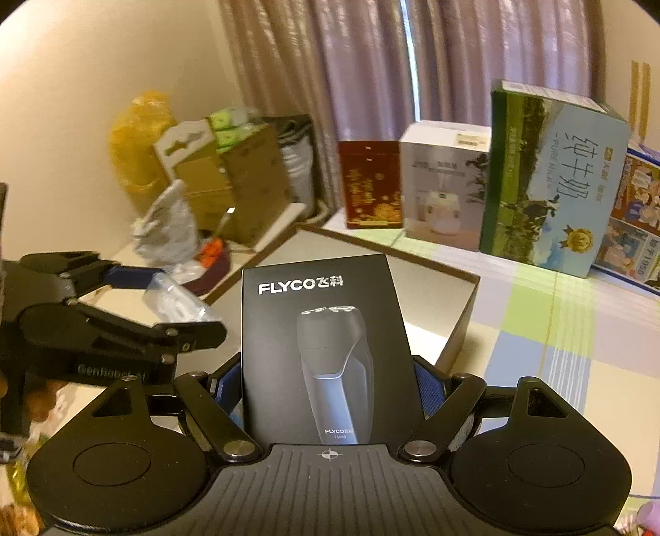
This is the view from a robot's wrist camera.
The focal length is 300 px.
- the point at (128, 390) z-depth: 2.8 inches
- the point at (498, 346)-the point at (117, 105) closer to camera: the point at (498, 346)
- sensor-to-point at (433, 52) distance: 36.2 inches
- real distance the point at (93, 261) to the point at (117, 105): 56.4 inches
- the point at (405, 116) vs the point at (166, 225) nearer: the point at (166, 225)
- sensor-to-point at (93, 261) distance: 7.5 inches
- straight-line distance the point at (498, 346) to the point at (166, 225): 40.5 inches
